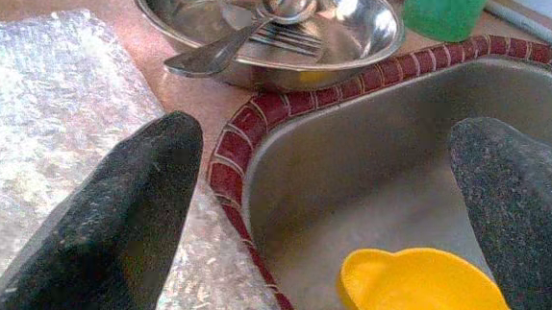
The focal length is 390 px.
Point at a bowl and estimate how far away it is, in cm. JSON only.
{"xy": [358, 29], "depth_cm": 26.2}
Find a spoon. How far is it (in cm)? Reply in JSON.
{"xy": [288, 5], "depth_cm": 27.3}
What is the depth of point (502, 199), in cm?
7.7
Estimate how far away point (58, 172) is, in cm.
12.7
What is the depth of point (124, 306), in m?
0.06
